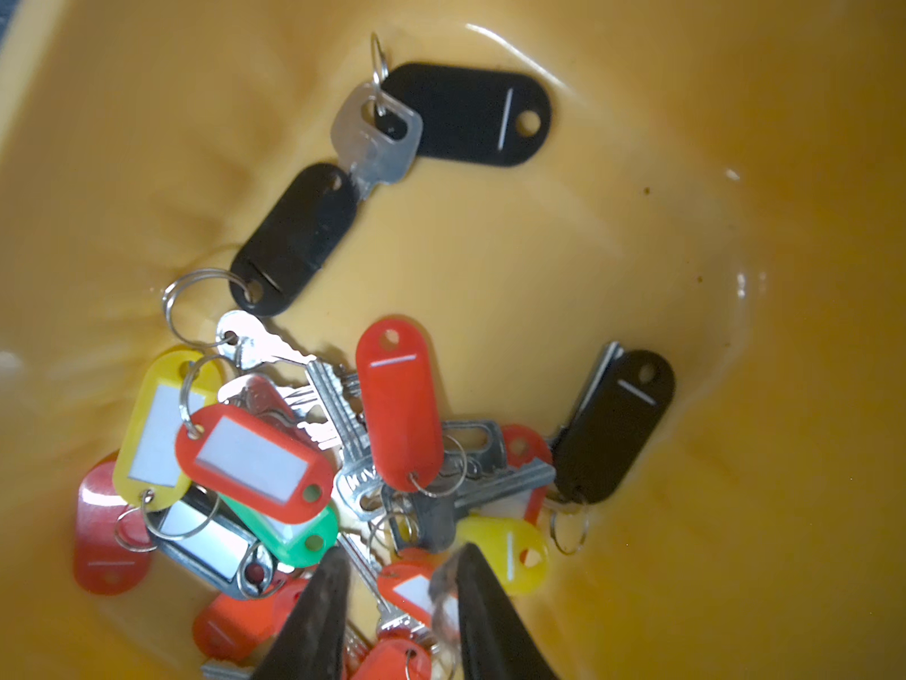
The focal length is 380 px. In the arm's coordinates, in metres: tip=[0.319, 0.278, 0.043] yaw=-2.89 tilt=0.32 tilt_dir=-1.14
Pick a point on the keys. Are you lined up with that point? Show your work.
Keys: pixel (351, 437)
Going straight down, the gripper lands at: (410, 503)
Error right in the picture ≈ -0.019 m
Error up in the picture ≈ 0.017 m
Picture right, in the arm's axes = (cos(yaw), sin(yaw)) = (cos(-2.89), sin(-2.89)) = (-0.969, -0.249)
Picture up, in the arm's axes = (-sin(yaw), cos(yaw)) = (0.249, -0.969)
Move = error right × picture right + error up × picture up = -0.019 × (-0.969, -0.249) + 0.017 × (0.249, -0.969) = (0.023, -0.012) m
Target = tip + move = (0.319, 0.278) + (0.023, -0.012) = (0.342, 0.266) m
Length of the move = √(0.023² + (-0.012)²) = 0.026 m
Lined up (within 0.02 m)? 0.026 ≥ 0.02, so no
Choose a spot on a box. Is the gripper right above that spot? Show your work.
Box: pixel (692, 234)
Going straight down, the gripper lands at: (410, 503)
Error right in the picture ≈ 0.080 m
Error up in the picture ≈ 0.075 m
Picture right, in the arm's axes = (cos(yaw), sin(yaw)) = (cos(-2.89), sin(-2.89)) = (-0.969, -0.249)
Picture up, in the arm's axes = (-sin(yaw), cos(yaw)) = (0.249, -0.969)
Move = error right × picture right + error up × picture up = 0.080 × (-0.969, -0.249) + 0.075 × (0.249, -0.969) = (-0.059, -0.093) m
Target = tip + move = (0.319, 0.278) + (-0.059, -0.093) = (0.260, 0.185) m
Length of the move = √((-0.059)² + (-0.093)²) = 0.110 m
Lined up (within 0.02 m)? 0.110 ≥ 0.02, so no
